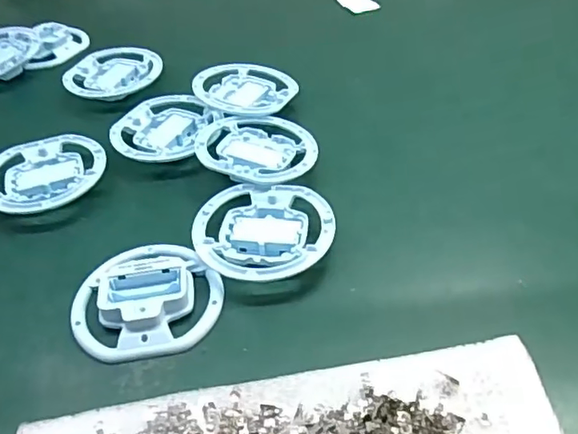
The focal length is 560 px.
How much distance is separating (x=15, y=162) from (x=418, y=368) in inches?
16.05

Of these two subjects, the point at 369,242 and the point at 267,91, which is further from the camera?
the point at 267,91

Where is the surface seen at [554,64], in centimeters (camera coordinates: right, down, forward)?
(34.2, -19.7, 72.5)

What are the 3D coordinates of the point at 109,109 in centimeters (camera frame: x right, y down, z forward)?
(-19.2, -11.5, 60.1)

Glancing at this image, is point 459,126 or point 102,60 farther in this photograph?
point 102,60

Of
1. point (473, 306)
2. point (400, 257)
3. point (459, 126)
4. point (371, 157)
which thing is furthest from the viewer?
point (459, 126)

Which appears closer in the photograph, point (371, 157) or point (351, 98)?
point (371, 157)

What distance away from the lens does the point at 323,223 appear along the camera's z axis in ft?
1.418

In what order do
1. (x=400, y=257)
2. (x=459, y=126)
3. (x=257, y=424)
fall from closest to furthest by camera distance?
(x=257, y=424), (x=400, y=257), (x=459, y=126)

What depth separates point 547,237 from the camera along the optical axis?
43.6cm

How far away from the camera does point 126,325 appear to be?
1.232 feet

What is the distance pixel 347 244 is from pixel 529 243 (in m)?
0.139

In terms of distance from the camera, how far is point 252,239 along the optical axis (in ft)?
1.422

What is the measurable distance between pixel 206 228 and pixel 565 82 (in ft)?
1.566

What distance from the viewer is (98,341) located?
14.86 inches

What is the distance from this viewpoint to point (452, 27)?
35.47 inches

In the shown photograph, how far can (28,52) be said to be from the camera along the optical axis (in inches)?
27.32

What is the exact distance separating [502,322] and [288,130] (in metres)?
0.264

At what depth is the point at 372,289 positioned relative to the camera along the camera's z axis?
407 mm

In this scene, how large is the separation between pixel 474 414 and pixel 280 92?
1.242 feet

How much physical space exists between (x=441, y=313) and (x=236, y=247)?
0.158 metres

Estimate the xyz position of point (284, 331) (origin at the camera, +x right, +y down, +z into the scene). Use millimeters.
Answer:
(-3, 78, 383)

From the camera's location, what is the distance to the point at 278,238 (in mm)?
435
